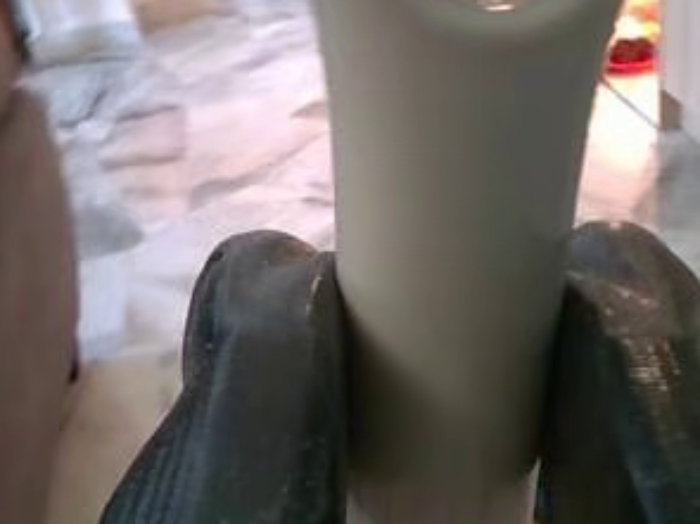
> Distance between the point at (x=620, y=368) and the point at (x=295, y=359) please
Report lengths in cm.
About 2.4 cm.
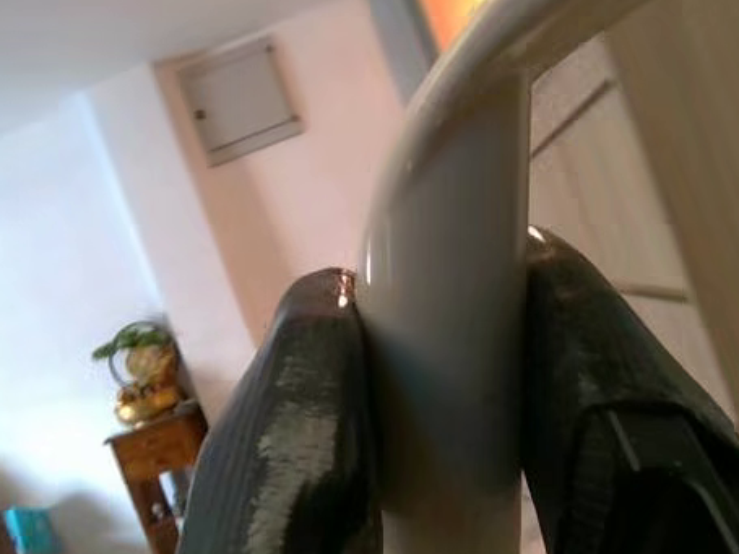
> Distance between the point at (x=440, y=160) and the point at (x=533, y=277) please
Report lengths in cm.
About 1.8 cm.
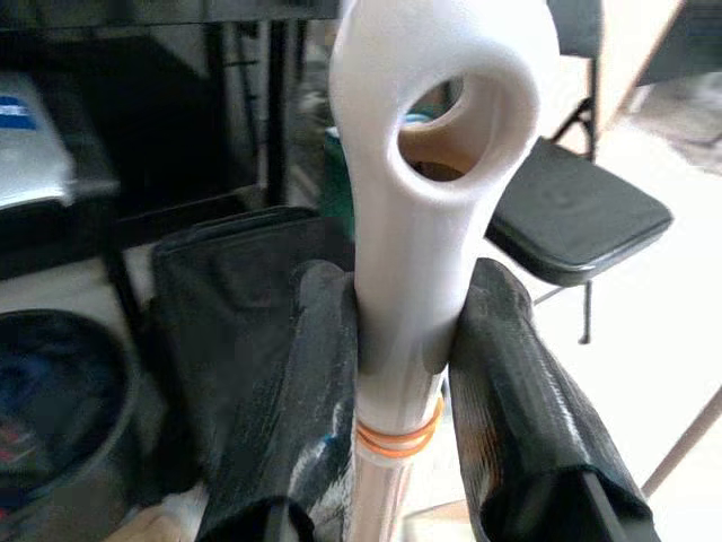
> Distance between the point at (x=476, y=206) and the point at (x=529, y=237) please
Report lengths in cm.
About 69.3 cm.
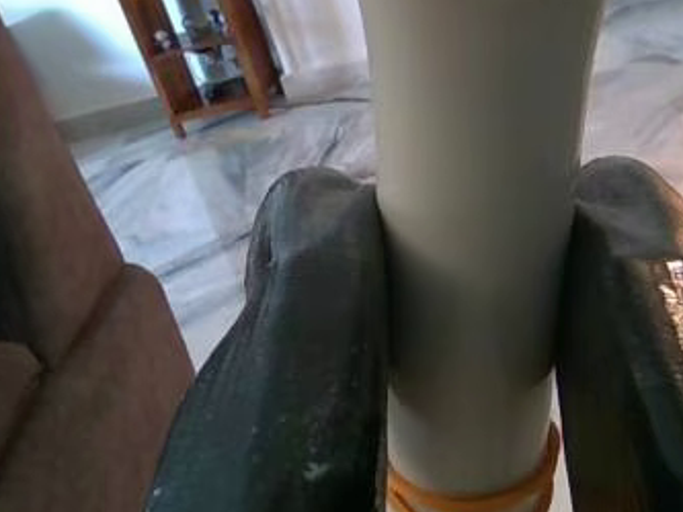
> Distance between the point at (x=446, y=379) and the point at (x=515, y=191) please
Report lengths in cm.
About 2.5 cm.
